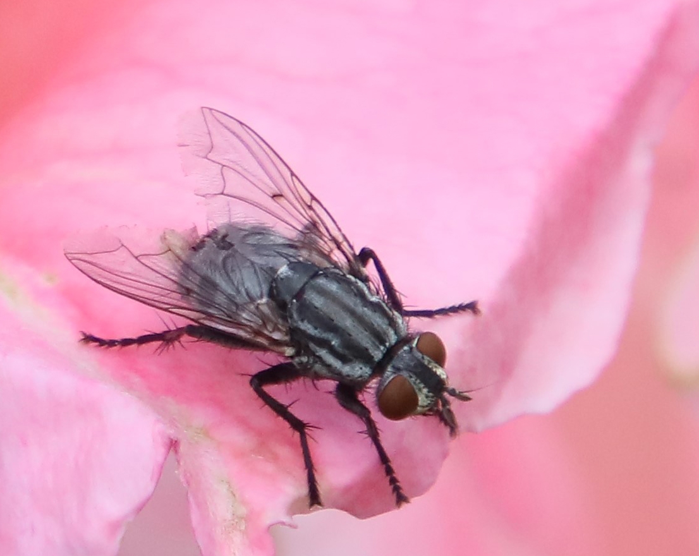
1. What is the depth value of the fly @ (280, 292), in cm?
Maybe 5.1 centimetres.
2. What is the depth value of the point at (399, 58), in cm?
Maybe 4.6 centimetres.
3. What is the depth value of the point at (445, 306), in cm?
Maybe 4.4 centimetres.
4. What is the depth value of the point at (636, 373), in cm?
Maybe 5.8 centimetres.
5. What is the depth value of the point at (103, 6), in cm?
Maybe 4.9 centimetres.
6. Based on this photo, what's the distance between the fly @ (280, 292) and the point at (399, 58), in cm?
They're about 0.9 centimetres apart.
